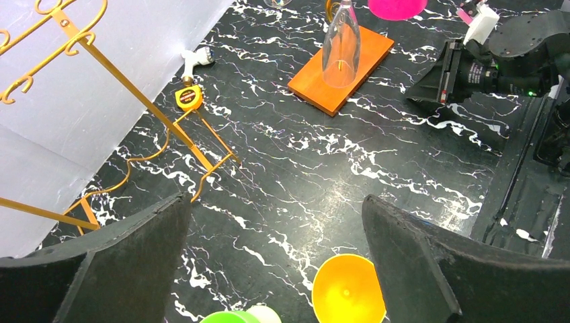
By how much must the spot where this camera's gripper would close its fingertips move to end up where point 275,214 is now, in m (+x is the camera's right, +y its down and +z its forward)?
(-0.004, 0.074, 0.380)

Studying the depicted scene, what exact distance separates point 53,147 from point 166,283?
58.1 cm

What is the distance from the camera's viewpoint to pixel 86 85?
555 mm

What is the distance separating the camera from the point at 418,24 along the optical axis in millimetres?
635

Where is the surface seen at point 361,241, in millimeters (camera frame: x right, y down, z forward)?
(137, 129, 484)

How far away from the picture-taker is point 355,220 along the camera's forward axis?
1.639 ft

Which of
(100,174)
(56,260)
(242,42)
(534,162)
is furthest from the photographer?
(242,42)

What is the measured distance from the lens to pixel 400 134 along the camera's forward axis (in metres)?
0.54

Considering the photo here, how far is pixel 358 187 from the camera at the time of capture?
1.709ft

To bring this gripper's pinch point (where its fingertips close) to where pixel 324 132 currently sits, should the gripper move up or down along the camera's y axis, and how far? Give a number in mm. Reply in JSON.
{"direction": "up", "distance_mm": 81}

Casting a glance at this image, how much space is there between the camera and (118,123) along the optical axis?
64.5cm

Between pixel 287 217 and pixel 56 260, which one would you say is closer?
pixel 56 260

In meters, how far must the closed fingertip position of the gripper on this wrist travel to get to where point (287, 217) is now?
0.38

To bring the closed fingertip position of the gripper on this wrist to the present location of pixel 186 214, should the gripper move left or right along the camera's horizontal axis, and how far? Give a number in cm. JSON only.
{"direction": "left", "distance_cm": 4.5}

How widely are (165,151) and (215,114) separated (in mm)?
135

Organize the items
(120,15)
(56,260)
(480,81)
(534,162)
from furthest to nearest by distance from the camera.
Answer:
(120,15) > (534,162) > (480,81) > (56,260)

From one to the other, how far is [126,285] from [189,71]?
67.1 centimetres

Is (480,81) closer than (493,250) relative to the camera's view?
No

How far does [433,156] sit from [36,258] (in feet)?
1.84

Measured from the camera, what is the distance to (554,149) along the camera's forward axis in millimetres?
476

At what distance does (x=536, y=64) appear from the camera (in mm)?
360

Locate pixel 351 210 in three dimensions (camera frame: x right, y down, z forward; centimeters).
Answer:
(12.5, 8.1, 50.7)

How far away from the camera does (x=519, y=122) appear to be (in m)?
0.51

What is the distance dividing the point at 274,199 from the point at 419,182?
0.26m

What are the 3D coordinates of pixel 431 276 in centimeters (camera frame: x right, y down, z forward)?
(4.3, 3.2, 8.2)

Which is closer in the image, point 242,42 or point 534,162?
point 534,162
